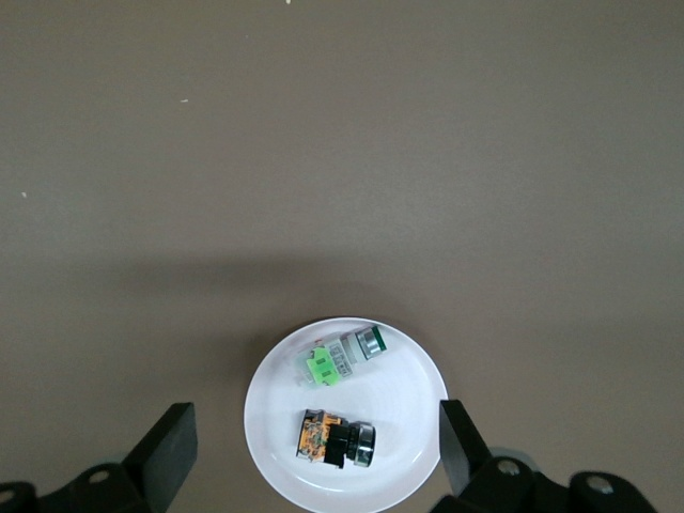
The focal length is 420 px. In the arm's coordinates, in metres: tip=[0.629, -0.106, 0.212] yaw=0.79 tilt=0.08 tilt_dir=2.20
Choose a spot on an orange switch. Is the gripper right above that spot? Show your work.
Orange switch: pixel (335, 441)
Spot straight below the gripper: (327, 313)
Gap right in the picture ≈ 0.004 m
Gap up in the picture ≈ -0.108 m
Picture right, in the arm's axes = (cos(yaw), sin(yaw)) = (cos(0.79), sin(0.79)) = (0.704, 0.710)
Picture up, in the arm's axes = (-sin(yaw), cos(yaw)) = (-0.710, 0.704)
Move = gap right · picture right + gap up · picture up = 0.004 · (0.704, 0.710) + (-0.108) · (-0.710, 0.704) = (0.079, -0.073) m
Target = tip + move = (0.629, -0.106) + (0.079, -0.073) = (0.708, -0.179) m
Distance to move = √(0.079² + (-0.073)²) = 0.108 m
Lined up (within 0.02 m)? 0.108 ≥ 0.02, so no
